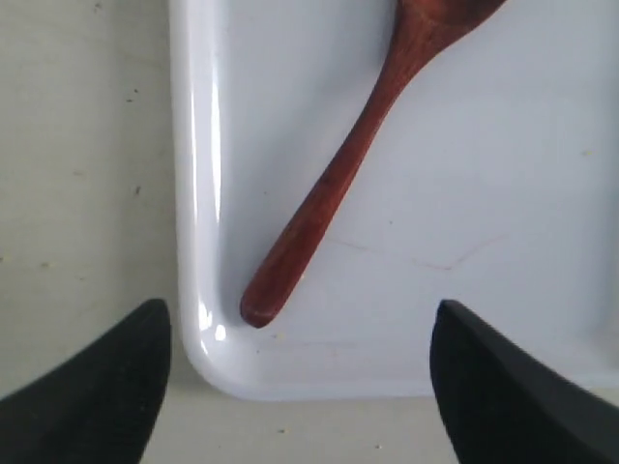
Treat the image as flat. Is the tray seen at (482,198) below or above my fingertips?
Above.
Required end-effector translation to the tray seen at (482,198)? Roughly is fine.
Right by 72 millimetres, up by 9 millimetres, forward by 80 millimetres.
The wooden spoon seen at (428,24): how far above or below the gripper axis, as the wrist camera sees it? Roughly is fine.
Up by 75 millimetres.
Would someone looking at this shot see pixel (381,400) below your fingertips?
Yes.
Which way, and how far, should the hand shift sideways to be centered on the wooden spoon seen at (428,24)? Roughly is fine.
Right by 46 millimetres.
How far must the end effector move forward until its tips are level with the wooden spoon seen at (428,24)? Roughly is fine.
86 millimetres.
